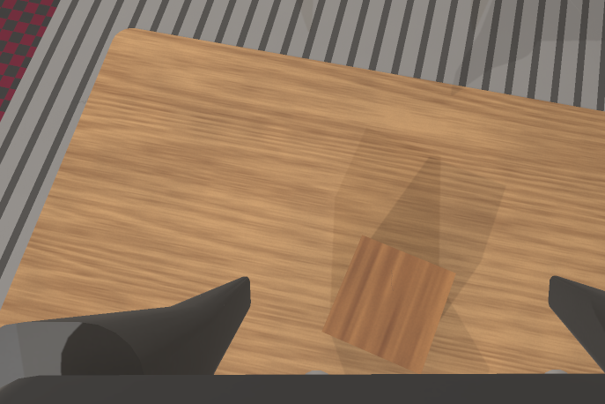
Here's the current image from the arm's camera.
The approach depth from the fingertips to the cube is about 5 cm.
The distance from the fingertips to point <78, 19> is 27 cm.
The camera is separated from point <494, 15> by 27 cm.
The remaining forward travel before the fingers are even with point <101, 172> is 12 cm.
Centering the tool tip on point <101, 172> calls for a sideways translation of 16 cm to the left.
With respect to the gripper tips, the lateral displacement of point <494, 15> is 7 cm to the right.
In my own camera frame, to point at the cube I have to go down.
